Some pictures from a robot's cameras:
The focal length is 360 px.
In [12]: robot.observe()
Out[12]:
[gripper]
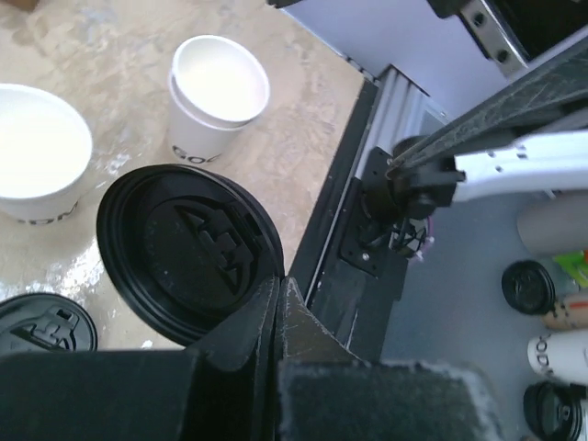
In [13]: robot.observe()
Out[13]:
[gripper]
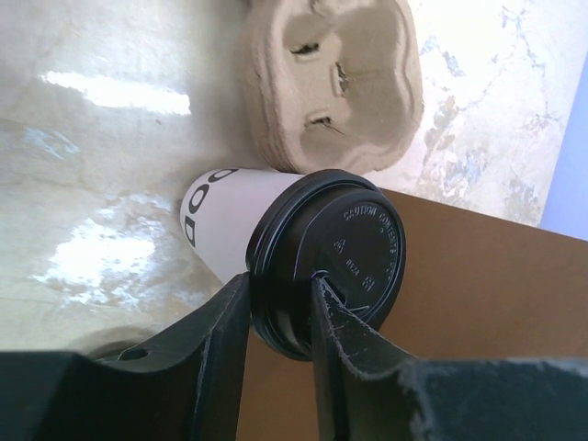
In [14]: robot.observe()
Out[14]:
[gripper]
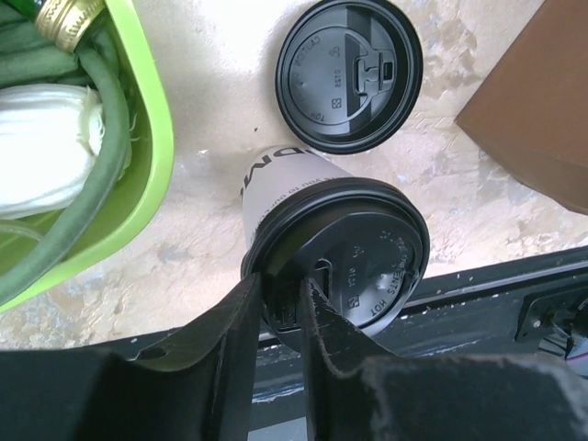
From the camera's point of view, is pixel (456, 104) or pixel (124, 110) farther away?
pixel (456, 104)

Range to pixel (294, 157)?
about 202 millimeters

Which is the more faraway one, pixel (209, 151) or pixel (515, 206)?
pixel (515, 206)

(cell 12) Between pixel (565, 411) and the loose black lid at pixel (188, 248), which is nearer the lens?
the loose black lid at pixel (188, 248)

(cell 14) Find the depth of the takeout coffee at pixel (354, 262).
about 150 millimeters

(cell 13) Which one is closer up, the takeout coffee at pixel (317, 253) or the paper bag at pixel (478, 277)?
the takeout coffee

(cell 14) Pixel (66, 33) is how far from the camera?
about 143 millimeters

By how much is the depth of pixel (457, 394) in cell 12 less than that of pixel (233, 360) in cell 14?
62 millimeters

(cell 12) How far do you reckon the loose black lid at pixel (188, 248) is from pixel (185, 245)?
about 2 millimeters

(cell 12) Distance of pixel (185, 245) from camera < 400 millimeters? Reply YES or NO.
YES

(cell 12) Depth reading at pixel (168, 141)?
about 401 millimeters

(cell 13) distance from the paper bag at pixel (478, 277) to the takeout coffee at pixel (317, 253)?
about 110 millimeters

